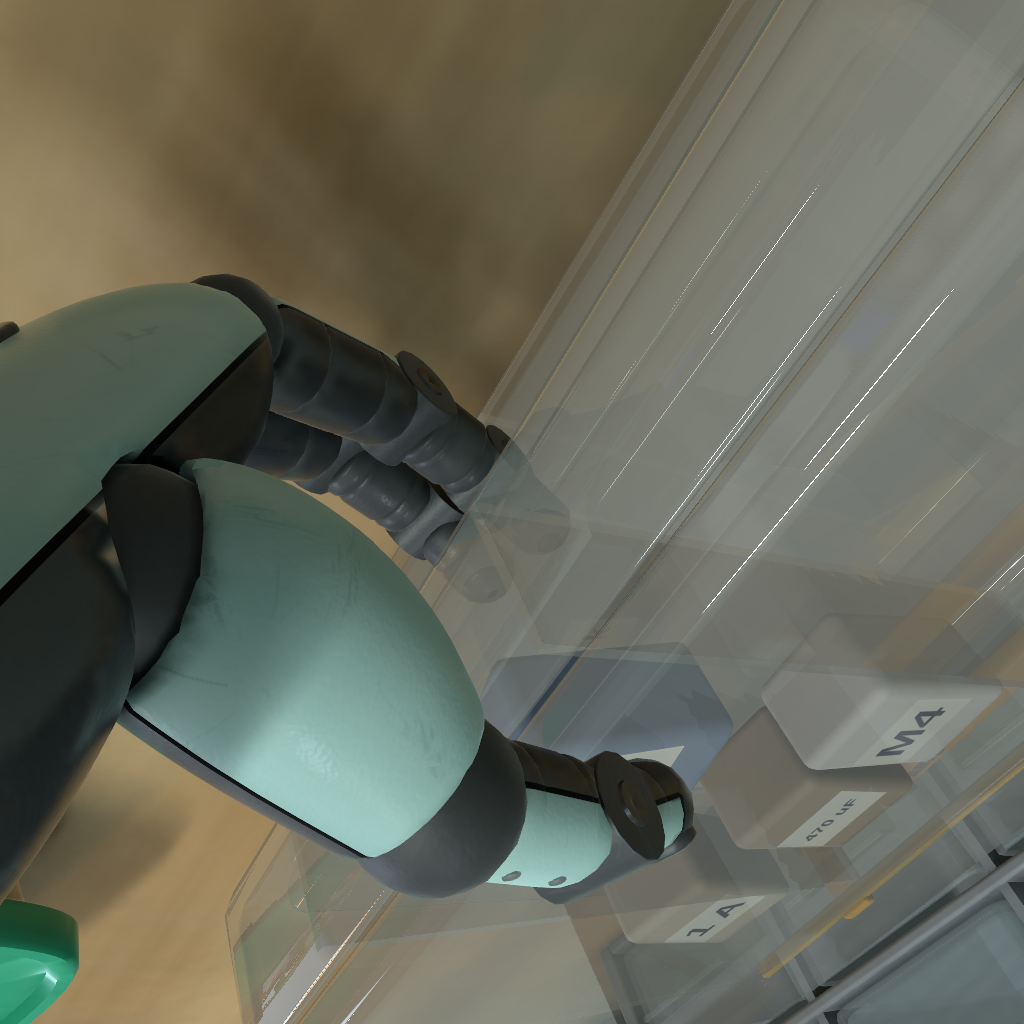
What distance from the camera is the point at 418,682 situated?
8.5 centimetres

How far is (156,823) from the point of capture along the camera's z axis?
291 mm

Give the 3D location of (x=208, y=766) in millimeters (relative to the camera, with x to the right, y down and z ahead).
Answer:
(-25, 21, 81)

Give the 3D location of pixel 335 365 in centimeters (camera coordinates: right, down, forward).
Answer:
(-2.4, -2.0, 13.0)

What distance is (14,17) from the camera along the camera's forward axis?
14.2cm

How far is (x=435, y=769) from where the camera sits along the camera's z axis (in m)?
0.087

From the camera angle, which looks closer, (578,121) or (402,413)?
(402,413)

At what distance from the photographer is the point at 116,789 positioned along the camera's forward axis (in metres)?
0.274

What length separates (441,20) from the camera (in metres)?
0.162

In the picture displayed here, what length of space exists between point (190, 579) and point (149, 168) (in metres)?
0.113

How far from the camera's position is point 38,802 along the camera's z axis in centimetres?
6.2

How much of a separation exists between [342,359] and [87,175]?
0.066m

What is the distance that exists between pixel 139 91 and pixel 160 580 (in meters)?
0.113

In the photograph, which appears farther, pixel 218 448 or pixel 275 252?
pixel 275 252

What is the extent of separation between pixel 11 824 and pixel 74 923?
228 mm

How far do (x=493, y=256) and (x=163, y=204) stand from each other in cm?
6.3

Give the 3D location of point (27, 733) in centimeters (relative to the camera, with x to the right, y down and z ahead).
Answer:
(-3.0, 1.4, 6.0)

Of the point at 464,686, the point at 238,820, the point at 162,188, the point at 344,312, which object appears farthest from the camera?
the point at 238,820

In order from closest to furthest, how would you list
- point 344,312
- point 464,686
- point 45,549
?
point 45,549
point 464,686
point 344,312

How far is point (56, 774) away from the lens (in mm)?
63

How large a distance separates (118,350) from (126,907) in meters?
0.287

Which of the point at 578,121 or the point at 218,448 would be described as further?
the point at 578,121

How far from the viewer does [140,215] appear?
16.8 centimetres
